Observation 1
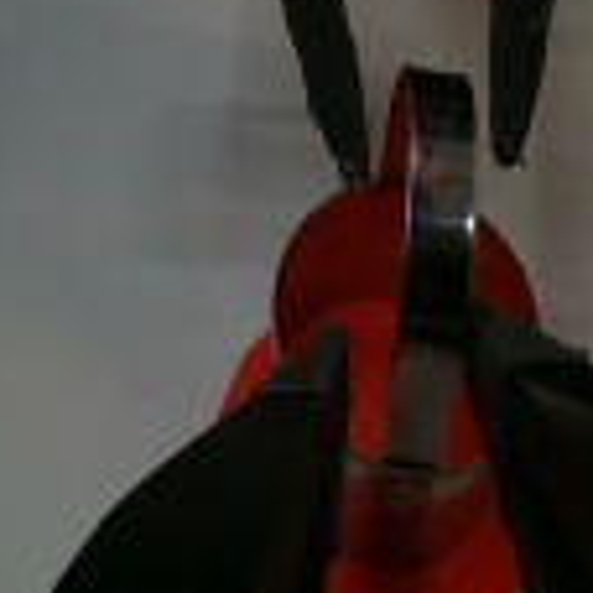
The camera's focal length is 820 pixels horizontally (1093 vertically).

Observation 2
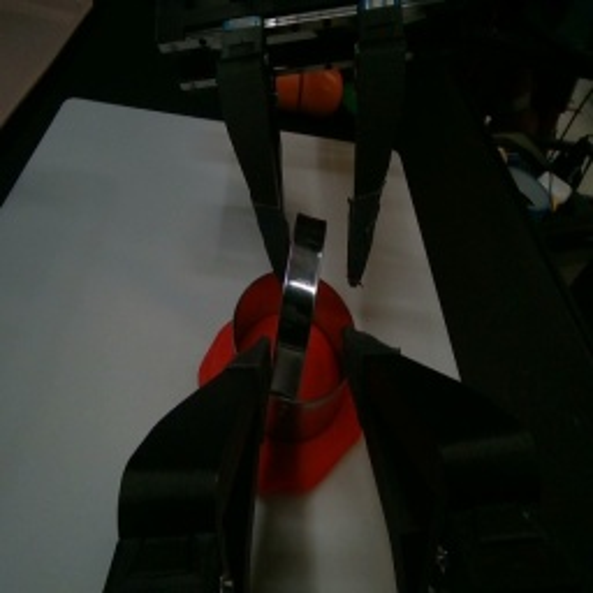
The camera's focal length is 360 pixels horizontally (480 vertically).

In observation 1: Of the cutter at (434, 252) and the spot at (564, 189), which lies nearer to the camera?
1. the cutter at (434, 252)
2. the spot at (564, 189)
1.

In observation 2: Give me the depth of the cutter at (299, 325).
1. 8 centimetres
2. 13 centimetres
2.

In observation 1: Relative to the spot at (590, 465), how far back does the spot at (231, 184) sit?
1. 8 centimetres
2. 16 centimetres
2.

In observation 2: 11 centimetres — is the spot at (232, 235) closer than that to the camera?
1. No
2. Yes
1.

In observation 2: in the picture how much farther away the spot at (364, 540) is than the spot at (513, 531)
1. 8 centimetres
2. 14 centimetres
1.

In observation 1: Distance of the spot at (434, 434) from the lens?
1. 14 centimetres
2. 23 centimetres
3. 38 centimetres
1.

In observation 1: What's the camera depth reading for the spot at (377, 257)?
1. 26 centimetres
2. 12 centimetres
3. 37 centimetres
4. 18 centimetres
4.

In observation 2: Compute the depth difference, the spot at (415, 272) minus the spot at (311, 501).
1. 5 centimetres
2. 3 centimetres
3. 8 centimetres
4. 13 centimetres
3.

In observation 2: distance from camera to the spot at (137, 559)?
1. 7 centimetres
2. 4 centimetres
1.

